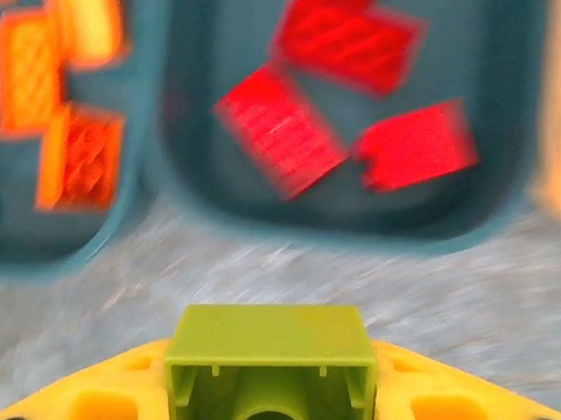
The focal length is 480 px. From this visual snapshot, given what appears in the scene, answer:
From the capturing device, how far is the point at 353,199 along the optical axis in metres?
0.25

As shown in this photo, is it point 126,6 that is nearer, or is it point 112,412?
point 112,412

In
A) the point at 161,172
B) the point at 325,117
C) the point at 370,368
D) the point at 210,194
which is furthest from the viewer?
the point at 325,117

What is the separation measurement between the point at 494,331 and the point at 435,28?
0.16 meters

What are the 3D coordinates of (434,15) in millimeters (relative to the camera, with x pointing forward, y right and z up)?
(249, 82, 104)

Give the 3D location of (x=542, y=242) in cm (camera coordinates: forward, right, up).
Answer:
(24.6, 13.5, -1.7)

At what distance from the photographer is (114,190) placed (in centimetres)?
25.4

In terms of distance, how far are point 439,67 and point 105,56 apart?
0.18 meters

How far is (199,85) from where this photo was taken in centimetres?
25.1

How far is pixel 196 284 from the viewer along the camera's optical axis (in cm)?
26.3

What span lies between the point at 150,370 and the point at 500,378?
8.80 inches

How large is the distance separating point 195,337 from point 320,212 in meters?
0.18

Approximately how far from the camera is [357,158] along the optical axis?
25.1 cm

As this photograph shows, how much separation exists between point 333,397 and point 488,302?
0.646ft

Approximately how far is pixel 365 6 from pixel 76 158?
0.552 ft

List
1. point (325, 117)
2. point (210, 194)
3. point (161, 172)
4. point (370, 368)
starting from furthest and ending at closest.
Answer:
point (325, 117), point (210, 194), point (161, 172), point (370, 368)

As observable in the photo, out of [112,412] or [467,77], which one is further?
[467,77]

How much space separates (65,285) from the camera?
0.27 meters

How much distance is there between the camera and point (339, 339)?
0.241 ft

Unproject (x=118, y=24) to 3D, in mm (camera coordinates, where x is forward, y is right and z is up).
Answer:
(250, -87, 100)

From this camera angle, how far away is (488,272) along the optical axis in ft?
0.81

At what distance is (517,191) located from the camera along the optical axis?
0.18 metres

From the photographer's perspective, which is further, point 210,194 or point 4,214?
point 4,214
